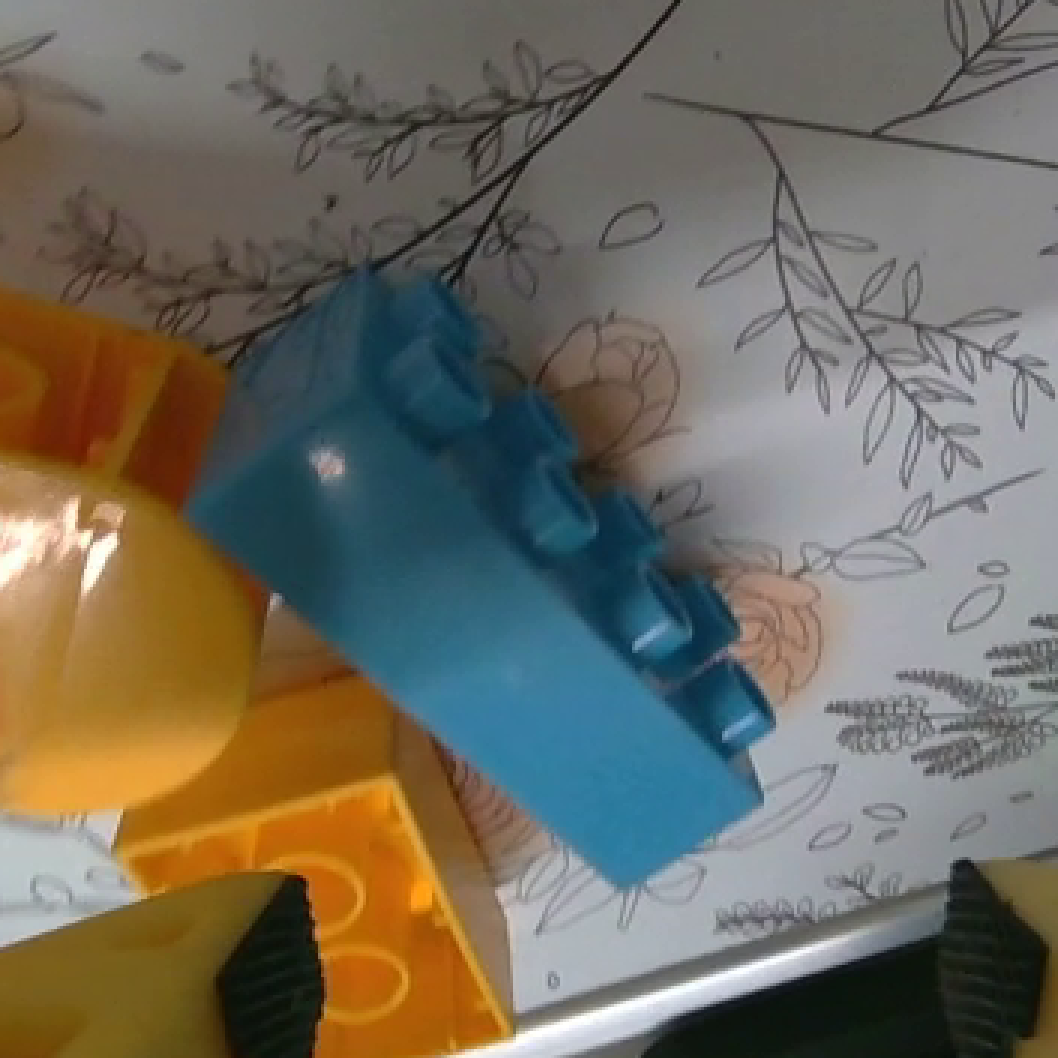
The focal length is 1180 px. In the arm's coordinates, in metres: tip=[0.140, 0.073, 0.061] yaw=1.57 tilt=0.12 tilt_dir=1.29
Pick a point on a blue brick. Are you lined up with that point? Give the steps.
Blue brick: pixel (412, 505)
Spot straight below the gripper: (600, 731)
Offset right in the image ≈ -0.016 m
Offset up in the image ≈ 0.027 m
Image right, in the arm's axes = (cos(yaw), sin(yaw)) = (cos(1.57), sin(1.57)) = (0.001, 1.000)
Image up, in the arm's axes = (-sin(yaw), cos(yaw)) = (-1.000, 0.001)
Move = offset right × image right + offset up × image up = -0.016 × (0.001, 1.000) + 0.027 × (-1.000, 0.001) = (-0.027, -0.016) m
Goal = tip + move = (0.140, 0.073) + (-0.027, -0.016) = (0.113, 0.057) m
Distance to move = √((-0.027)² + (-0.016)²) = 0.031 m
Lined up (within 0.02 m)? 0.031 ≥ 0.02, so no
